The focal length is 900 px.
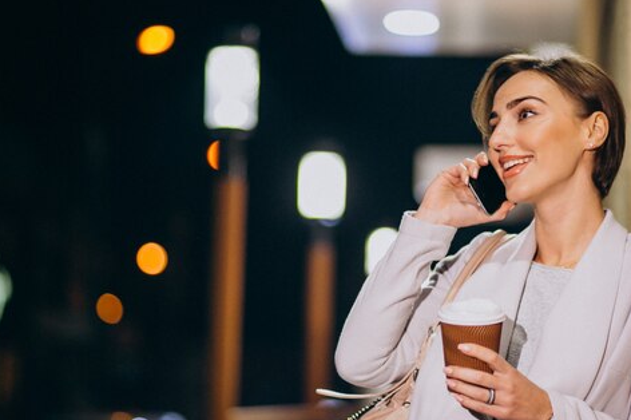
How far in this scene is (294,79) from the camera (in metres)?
18.1

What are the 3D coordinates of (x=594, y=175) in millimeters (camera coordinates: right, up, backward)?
(814, 100, -2632)

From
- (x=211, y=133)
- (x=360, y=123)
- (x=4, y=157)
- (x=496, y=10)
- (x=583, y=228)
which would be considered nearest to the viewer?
(x=583, y=228)

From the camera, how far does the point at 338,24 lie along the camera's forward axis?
300 inches

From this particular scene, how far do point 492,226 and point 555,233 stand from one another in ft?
43.3

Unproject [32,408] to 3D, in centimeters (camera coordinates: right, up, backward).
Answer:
(-789, -554, -2519)

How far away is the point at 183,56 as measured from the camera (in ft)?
86.2

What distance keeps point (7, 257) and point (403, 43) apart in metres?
18.3

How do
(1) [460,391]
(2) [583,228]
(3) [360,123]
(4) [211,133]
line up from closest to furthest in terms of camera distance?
1. (1) [460,391]
2. (2) [583,228]
3. (4) [211,133]
4. (3) [360,123]

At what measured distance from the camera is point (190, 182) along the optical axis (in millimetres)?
42112

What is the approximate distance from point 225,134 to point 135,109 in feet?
86.4

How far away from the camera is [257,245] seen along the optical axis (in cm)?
3626

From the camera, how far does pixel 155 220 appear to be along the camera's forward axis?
4391cm

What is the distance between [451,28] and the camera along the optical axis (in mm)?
7641

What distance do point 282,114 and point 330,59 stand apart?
10.7 metres

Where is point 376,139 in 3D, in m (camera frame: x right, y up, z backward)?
(0.98, 1.13, -14.55)

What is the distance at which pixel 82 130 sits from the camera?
27.4 m

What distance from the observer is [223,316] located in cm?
883

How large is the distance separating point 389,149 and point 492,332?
41.2 feet

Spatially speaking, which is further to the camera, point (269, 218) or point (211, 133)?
point (269, 218)

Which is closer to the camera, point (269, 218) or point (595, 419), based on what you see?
point (595, 419)

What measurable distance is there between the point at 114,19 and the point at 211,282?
779cm

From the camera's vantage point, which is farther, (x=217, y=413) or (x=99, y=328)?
(x=99, y=328)
